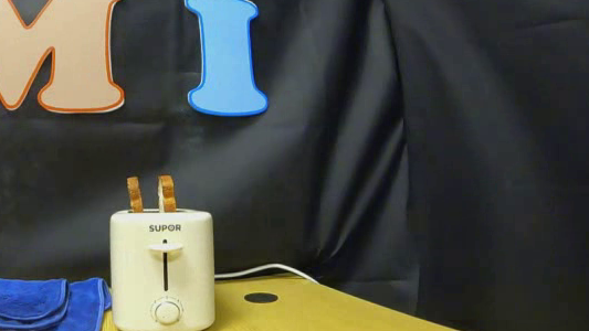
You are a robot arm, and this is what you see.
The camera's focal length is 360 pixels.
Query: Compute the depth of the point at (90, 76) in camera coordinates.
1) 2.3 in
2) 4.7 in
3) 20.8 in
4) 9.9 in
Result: 3
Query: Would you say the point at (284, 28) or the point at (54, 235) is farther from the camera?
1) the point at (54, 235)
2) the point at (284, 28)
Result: 2
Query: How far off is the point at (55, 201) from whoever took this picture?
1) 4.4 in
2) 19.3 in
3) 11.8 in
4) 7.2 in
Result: 2
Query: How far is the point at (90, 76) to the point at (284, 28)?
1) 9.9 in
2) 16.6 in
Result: 2
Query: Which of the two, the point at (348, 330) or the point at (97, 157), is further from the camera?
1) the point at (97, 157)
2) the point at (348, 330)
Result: 1
